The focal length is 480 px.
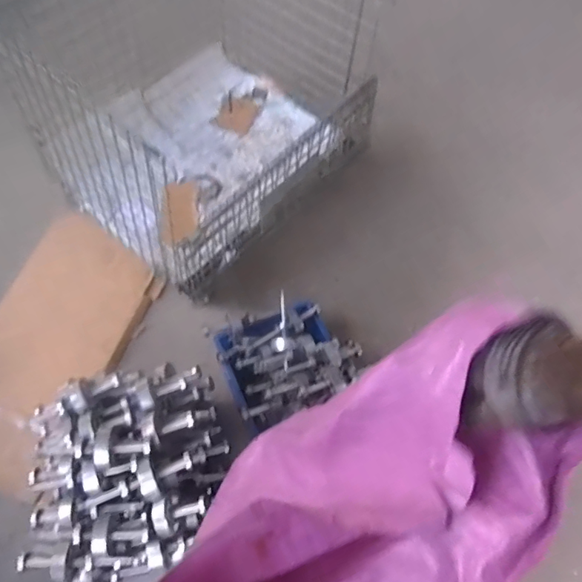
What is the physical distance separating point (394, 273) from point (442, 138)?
2.860 feet

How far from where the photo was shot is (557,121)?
2.061 m

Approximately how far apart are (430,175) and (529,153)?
0.398 m

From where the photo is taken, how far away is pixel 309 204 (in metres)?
1.473

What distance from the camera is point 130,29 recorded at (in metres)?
1.454

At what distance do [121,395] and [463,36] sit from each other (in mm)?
2049

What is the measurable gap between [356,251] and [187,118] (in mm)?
738

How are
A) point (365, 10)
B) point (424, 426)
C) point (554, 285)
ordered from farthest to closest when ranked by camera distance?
point (554, 285), point (365, 10), point (424, 426)

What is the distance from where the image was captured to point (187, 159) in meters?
1.523

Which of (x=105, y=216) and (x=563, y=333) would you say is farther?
(x=105, y=216)

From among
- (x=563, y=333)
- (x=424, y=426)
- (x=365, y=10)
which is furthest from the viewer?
(x=365, y=10)

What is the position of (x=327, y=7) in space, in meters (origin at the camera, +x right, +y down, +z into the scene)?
(0.097, -0.780, 1.351)

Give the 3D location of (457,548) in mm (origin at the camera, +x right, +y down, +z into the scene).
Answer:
(149, 231, 431)

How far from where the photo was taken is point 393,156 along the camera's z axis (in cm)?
223.2

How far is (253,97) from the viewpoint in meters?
1.697

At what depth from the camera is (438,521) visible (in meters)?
0.437

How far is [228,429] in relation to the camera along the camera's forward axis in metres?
1.343

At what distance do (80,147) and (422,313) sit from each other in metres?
1.137

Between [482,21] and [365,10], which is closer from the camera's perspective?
[365,10]

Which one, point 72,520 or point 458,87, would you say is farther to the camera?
point 458,87

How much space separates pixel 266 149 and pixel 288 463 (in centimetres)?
107.9

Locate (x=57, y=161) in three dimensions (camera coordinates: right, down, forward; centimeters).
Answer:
(-64.0, -35.1, 128.6)

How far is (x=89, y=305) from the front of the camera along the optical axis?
1410 mm
